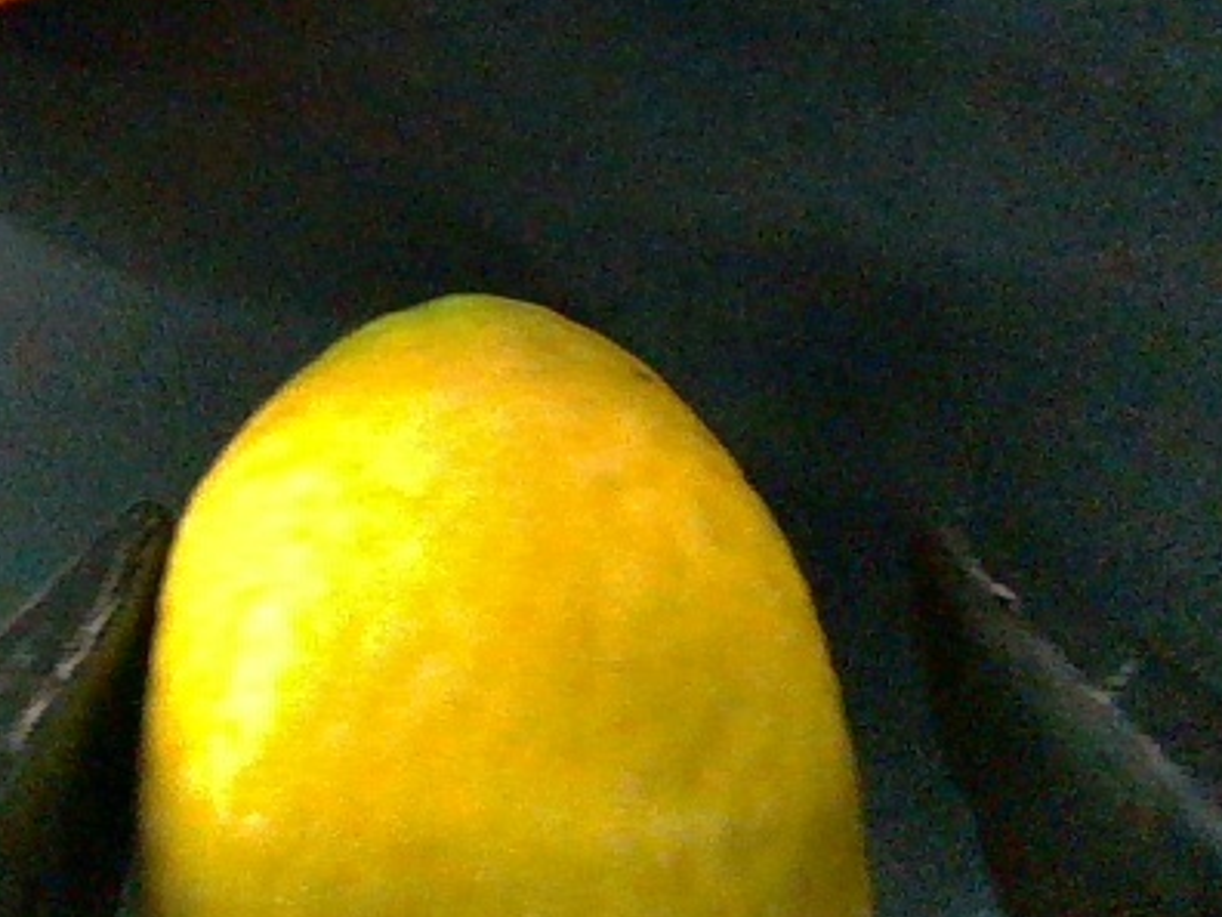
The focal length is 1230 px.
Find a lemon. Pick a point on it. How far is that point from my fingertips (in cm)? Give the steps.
Where the fingertips would meet: pixel (532, 553), depth ≈ 10.0 cm
Lemon: pixel (501, 727), depth ≈ 7.0 cm
Forward = object depth - fingertip depth = 7.0 - 10.0 = -3.0 cm
Right of the fingertips ≈ -0.4 cm
Down from the fingertips ≈ 0.3 cm
Straight-line distance = √(forward² + right² + down²) = √((-3.0)² + (-0.4)² + 0.3²) = 3.0 cm
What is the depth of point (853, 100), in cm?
13.7
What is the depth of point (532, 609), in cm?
7.2
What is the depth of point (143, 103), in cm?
13.3
